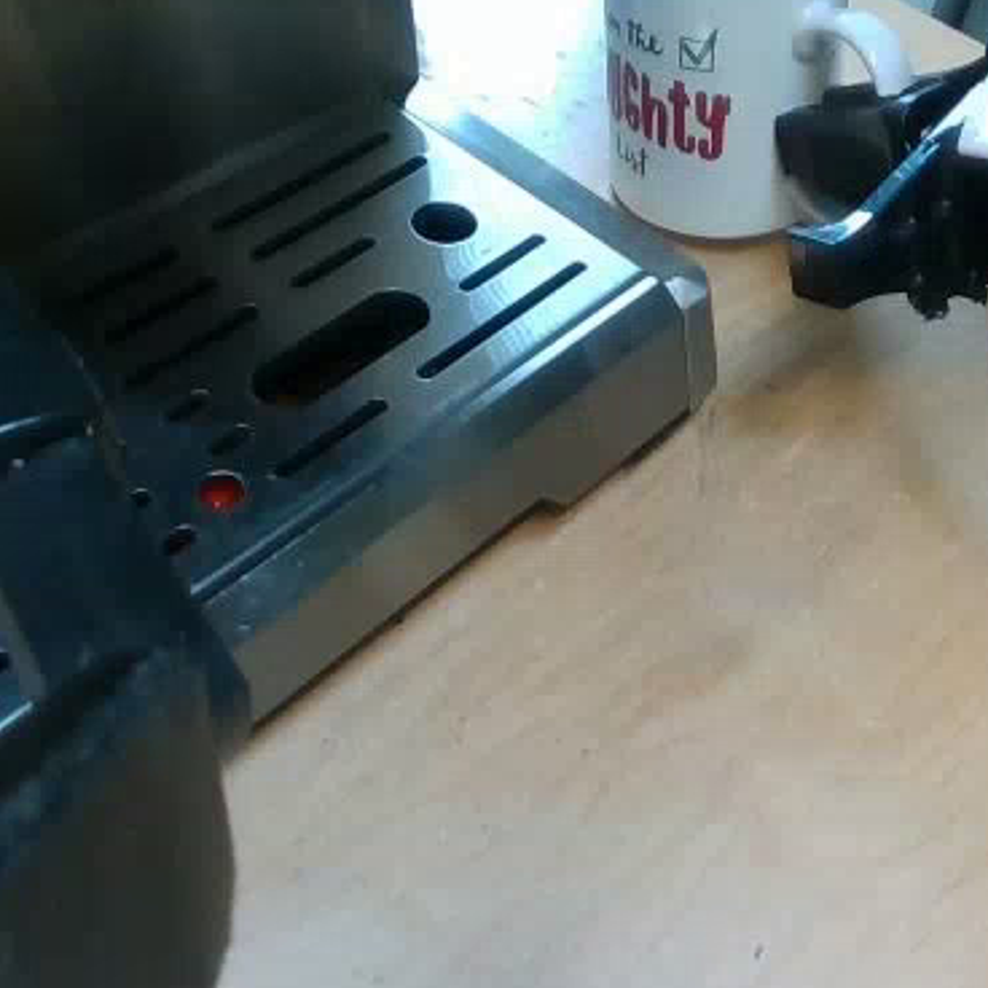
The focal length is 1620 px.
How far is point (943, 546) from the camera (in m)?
0.484
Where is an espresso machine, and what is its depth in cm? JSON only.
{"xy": [191, 331], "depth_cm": 42.0}
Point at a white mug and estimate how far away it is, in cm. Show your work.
Pixel: (734, 1)
Edges: (607, 62), (905, 53)
Apparent size = √((905 - 607)² + (62 - 53)²) = 298 px
Physical size ≈ 9.8 cm
Depth = focal length · physical size / apparent size = 1620 · 9.8 / 298 = 53.3 cm
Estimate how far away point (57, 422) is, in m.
0.209
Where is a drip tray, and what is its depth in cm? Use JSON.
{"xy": [369, 344], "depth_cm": 43.6}
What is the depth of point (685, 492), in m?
0.482
